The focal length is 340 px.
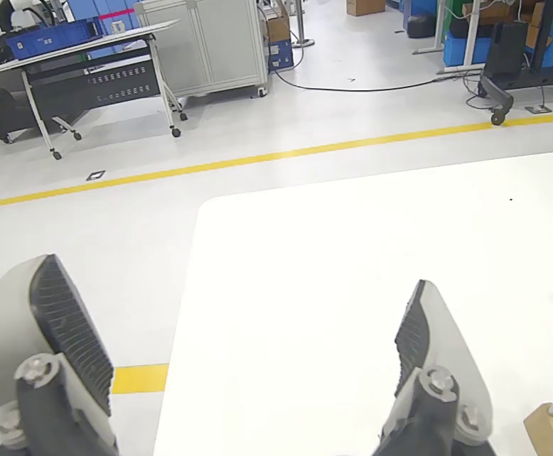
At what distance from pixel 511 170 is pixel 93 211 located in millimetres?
2039

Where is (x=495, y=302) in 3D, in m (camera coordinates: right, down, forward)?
(0.211, 0.072, 0.330)

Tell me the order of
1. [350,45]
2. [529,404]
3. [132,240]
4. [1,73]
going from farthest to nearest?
[350,45] → [1,73] → [132,240] → [529,404]

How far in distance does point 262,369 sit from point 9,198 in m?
2.795

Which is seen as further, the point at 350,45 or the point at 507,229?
the point at 350,45

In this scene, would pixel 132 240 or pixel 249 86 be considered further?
pixel 249 86

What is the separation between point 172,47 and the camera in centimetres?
286.4

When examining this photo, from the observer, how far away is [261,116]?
8.841 feet

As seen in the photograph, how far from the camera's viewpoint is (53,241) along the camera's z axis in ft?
5.897

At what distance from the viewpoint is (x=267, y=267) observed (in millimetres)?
403

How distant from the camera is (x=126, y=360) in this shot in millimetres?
1122

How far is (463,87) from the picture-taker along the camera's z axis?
2.567m

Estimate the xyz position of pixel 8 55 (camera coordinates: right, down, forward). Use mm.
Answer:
(-2280, -1485, 2813)

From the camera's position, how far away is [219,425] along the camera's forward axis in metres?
0.268

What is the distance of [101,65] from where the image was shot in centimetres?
256.6

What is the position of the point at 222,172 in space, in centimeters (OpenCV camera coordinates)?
(-32.6, -33.5, 209.6)

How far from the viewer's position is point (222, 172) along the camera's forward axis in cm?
209.9

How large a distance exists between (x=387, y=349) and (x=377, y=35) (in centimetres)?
465.4

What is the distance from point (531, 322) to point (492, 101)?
251.3 centimetres

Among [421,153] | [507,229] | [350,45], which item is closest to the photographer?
[507,229]

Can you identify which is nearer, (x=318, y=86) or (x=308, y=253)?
(x=308, y=253)

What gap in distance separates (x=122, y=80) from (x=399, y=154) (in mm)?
2056

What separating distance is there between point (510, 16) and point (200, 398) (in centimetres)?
344.4
